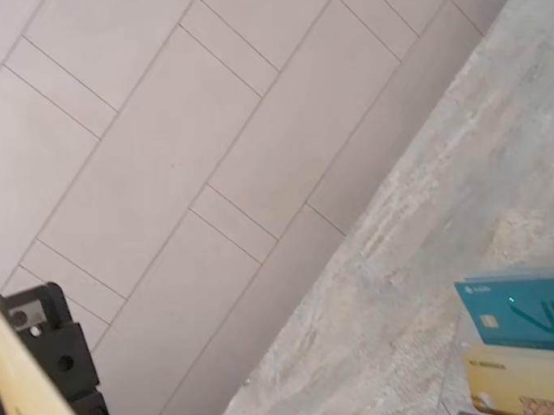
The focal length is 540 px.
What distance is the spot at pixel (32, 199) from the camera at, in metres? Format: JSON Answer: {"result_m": 0.641}
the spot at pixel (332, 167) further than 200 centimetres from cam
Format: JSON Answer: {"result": false}
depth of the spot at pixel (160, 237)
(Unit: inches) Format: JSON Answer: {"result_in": 27.1}
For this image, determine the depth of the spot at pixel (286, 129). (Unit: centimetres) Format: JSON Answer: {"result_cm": 71.8}
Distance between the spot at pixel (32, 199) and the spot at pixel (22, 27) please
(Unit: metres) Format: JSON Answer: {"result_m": 0.182}
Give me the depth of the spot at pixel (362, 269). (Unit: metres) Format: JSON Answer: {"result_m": 0.600}
